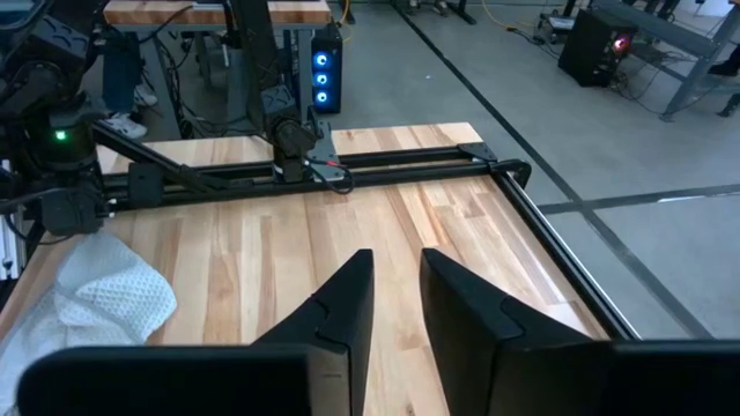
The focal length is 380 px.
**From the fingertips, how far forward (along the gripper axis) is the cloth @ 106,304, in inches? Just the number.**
10.1

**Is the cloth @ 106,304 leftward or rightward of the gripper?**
left

